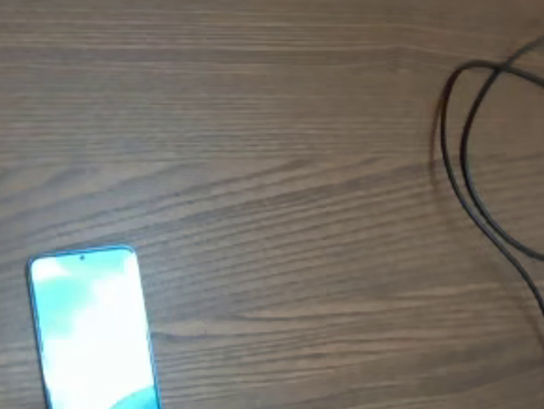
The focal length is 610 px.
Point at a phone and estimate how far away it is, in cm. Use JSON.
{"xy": [87, 293], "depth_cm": 42.3}
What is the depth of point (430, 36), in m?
0.567
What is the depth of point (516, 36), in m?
0.605
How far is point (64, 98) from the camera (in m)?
0.446
